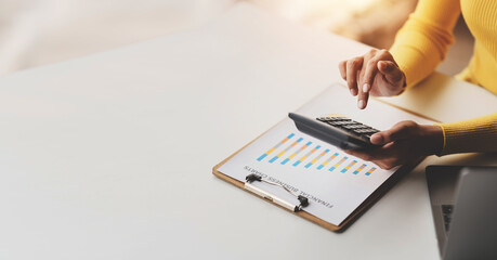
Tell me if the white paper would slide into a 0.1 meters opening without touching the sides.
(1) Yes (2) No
2
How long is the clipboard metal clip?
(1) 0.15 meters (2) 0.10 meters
2
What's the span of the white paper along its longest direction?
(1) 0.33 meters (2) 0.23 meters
1
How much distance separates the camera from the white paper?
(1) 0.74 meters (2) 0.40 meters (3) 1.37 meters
3
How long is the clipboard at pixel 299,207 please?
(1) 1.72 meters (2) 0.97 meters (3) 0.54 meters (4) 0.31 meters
4
